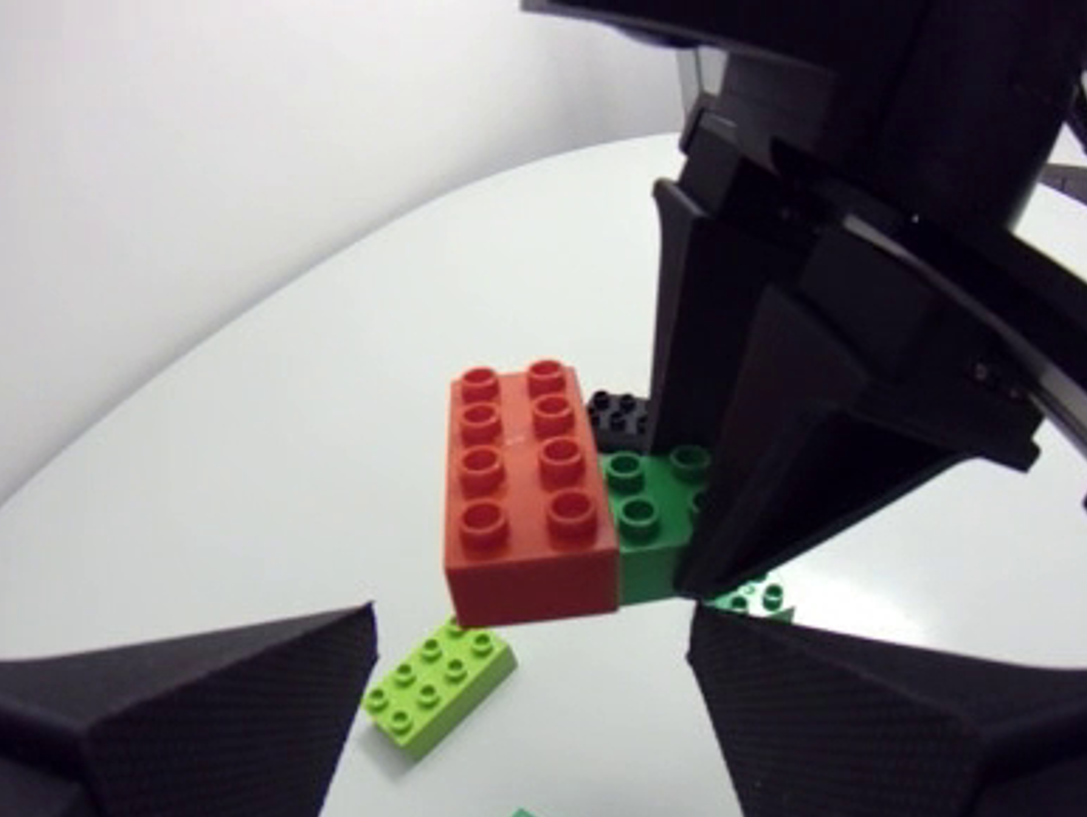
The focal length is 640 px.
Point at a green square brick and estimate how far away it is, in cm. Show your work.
Position in the image: (654, 483)
Edges: (655, 458), (672, 595)
Size in pixels = √((672 − 655)² + (595 − 458)²) = 138 px
Actual size ≈ 3.3 cm
Depth = focal length × actual size / size in pixels = 640 × 3.3 / 138 = 15.3 cm
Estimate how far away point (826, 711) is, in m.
0.07
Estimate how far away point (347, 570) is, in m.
0.34
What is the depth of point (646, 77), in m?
1.04
